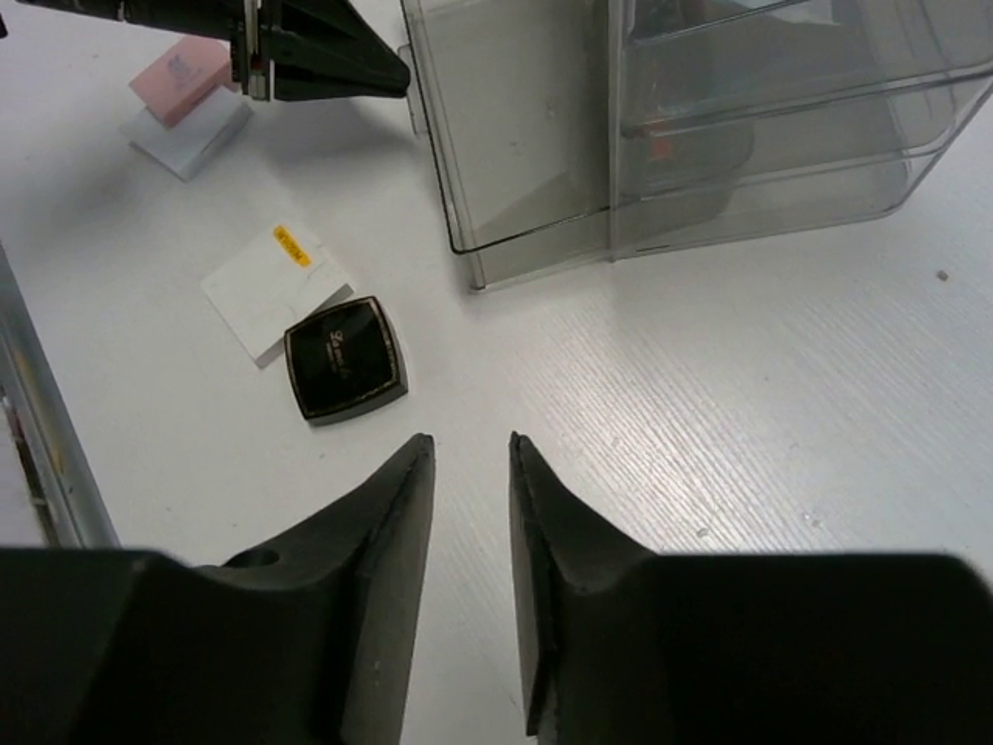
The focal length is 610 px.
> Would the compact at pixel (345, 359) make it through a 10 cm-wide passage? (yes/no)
Yes
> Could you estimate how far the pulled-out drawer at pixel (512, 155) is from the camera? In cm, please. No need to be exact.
41 cm.
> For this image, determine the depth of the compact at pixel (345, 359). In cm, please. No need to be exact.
36 cm, roughly.
